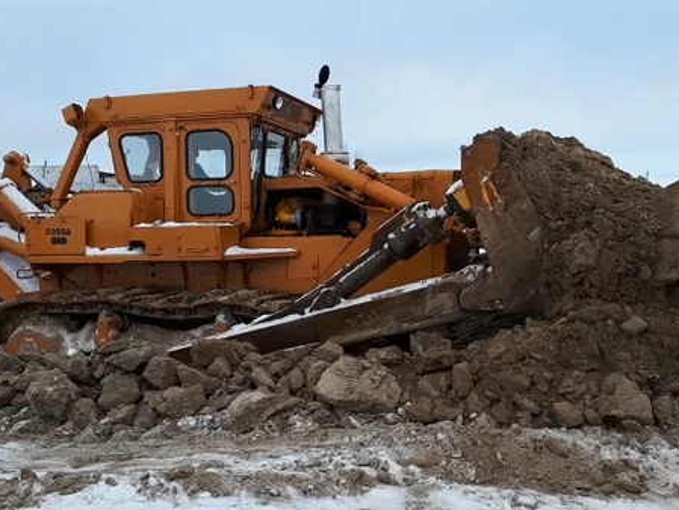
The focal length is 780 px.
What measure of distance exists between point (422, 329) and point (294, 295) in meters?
2.19

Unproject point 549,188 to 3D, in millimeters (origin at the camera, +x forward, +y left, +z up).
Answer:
(5296, -1436, 455)

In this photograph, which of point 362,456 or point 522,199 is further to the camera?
point 522,199

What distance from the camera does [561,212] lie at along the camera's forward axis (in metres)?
5.20

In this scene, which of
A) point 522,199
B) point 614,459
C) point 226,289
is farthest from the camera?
point 226,289

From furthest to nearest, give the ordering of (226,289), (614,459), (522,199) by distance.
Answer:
(226,289), (522,199), (614,459)

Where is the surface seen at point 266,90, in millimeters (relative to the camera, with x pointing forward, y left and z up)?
(7747, 712, 1621)

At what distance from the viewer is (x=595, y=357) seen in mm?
4788

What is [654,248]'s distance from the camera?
492cm

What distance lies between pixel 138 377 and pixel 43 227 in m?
2.87

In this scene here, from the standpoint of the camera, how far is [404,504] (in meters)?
3.76

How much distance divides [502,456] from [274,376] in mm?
1883

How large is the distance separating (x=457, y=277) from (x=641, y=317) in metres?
1.28

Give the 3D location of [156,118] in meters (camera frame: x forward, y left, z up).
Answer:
(7.92, 1.83, 1.36)

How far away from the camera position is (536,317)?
5.30 meters

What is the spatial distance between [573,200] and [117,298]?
14.4 ft

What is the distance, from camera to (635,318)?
188 inches

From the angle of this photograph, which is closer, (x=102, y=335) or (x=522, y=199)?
(x=522, y=199)

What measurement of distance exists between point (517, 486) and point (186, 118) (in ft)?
17.1

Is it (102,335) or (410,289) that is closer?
(410,289)

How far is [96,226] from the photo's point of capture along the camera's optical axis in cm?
786

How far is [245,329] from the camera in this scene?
20.2 feet

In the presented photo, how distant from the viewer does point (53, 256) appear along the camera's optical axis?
7.98 metres
